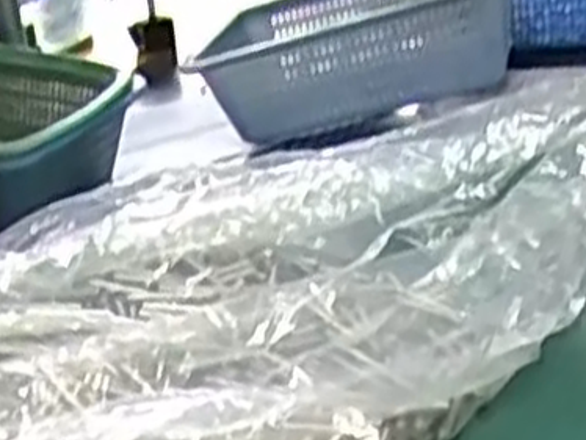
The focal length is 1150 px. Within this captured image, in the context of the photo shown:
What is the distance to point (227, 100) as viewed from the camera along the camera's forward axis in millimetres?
1088

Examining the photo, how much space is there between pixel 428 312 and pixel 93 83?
1.653 ft

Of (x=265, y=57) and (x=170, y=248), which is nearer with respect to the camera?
(x=170, y=248)

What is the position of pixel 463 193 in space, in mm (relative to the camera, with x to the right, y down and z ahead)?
(100, -15, 695)

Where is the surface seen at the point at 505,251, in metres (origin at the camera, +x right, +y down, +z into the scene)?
(0.119, 0.018, 0.658)

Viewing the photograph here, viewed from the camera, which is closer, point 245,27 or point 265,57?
point 265,57

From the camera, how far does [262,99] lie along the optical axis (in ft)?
3.535

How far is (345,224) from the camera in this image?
687 mm

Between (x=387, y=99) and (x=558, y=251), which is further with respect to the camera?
(x=387, y=99)

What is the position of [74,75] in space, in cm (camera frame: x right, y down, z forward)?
(-20.0, -13.2, 104.7)

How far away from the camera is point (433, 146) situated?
0.711m

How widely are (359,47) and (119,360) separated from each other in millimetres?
543

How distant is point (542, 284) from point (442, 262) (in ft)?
0.206

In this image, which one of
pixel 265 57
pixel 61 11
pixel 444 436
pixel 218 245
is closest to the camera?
pixel 444 436

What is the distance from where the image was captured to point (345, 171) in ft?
2.303

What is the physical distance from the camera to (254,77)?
1059 mm

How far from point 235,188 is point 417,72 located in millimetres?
394

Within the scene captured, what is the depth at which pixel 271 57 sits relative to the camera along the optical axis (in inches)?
41.40

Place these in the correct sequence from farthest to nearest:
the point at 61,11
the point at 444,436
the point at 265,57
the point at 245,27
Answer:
the point at 61,11, the point at 245,27, the point at 265,57, the point at 444,436

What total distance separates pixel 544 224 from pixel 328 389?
0.159 meters

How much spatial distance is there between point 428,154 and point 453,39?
0.348m

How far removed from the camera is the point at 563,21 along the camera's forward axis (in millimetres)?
1273

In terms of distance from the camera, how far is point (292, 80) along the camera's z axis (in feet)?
3.480
